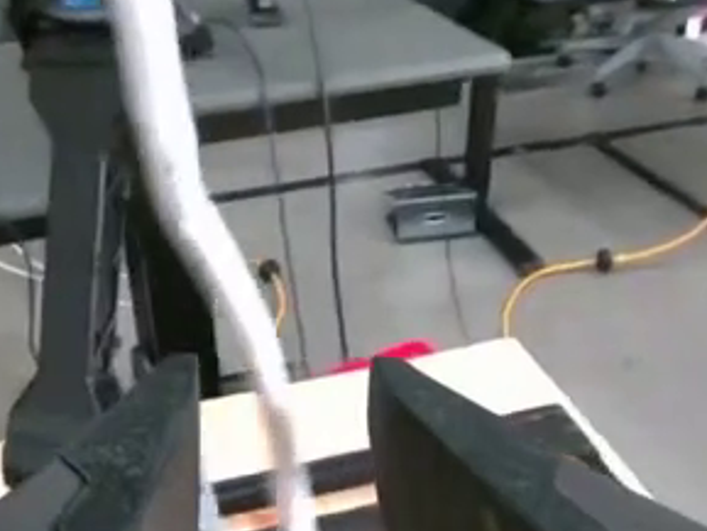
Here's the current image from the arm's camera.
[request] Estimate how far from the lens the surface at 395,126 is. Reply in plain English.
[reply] Looking through the camera, the surface at 395,126 is about 127.7 in away.
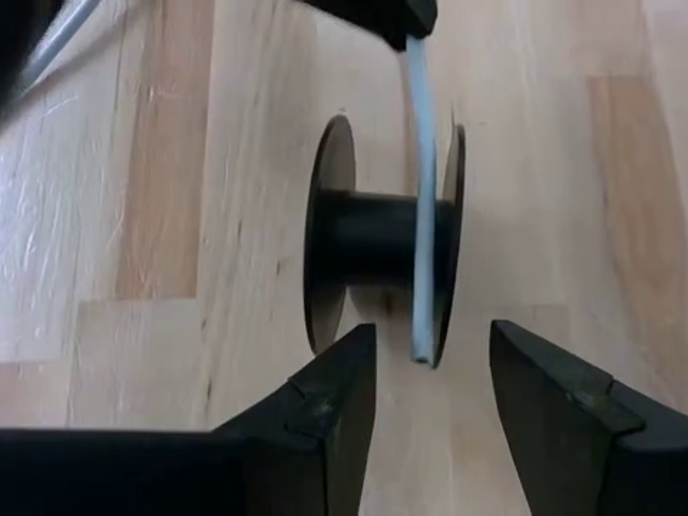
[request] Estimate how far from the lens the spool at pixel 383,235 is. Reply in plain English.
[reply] Looking through the camera, the spool at pixel 383,235 is about 5.0 in away.
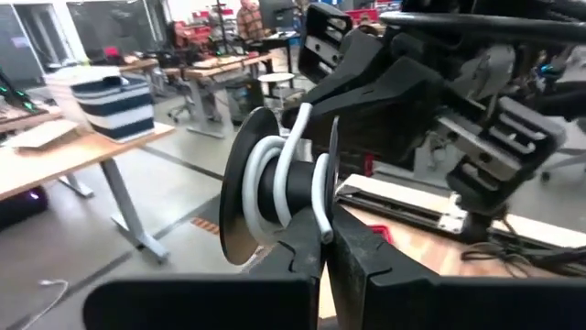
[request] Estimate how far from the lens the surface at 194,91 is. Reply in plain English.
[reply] Looking through the camera, the surface at 194,91 is about 145.6 in away.
